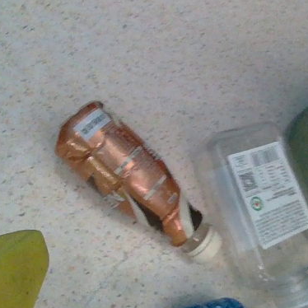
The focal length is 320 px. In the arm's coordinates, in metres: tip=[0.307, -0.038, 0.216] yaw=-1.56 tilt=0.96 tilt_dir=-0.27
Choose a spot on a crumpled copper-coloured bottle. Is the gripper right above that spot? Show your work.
Crumpled copper-coloured bottle: at (121, 168)
Going straight down, the gripper lands at: (112, 266)
Error right in the picture ~ -0.008 m (measured in the arm's xy plane; from this camera angle, the point appears right of the landing spot)
Error up in the picture ~ 0.068 m
Picture right, in the arm's axes = (cos(yaw), sin(yaw)) = (cos(-1.56), sin(-1.56)) = (0.011, -1.000)
Picture up, in the arm's axes = (-sin(yaw), cos(yaw)) = (1.000, 0.011)
Move = error right * picture right + error up * picture up = -0.008 * (0.011, -1.000) + 0.068 * (1.000, 0.011) = (0.068, 0.009) m
New position = tip + move = (0.307, -0.038) + (0.068, 0.009) = (0.375, -0.029) m
Length of the move = sqrt(0.068**2 + 0.009**2) = 0.069 m
Lined up (within 0.02 m)? 0.069 >= 0.02, so no
